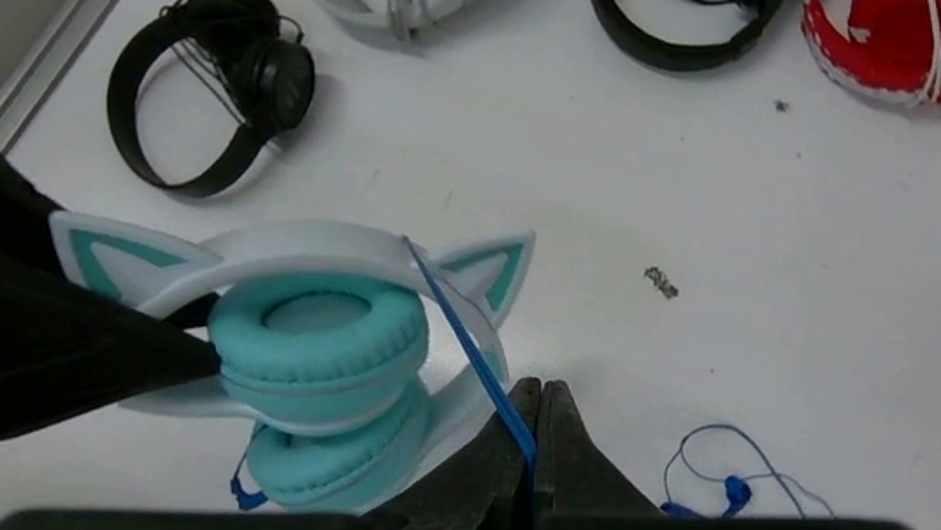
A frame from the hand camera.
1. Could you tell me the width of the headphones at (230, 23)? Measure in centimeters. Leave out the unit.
16.6
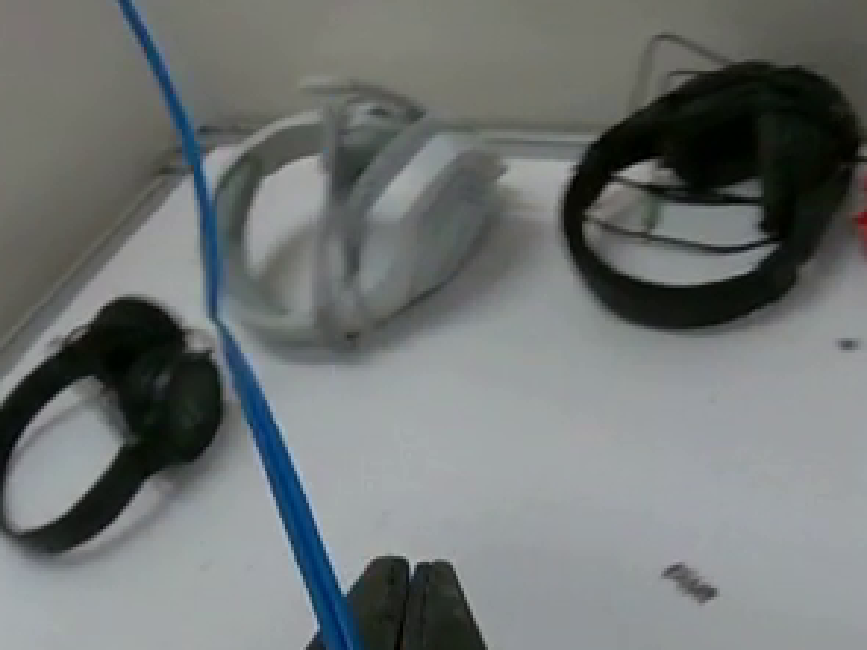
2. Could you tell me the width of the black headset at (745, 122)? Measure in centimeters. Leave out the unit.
17.4
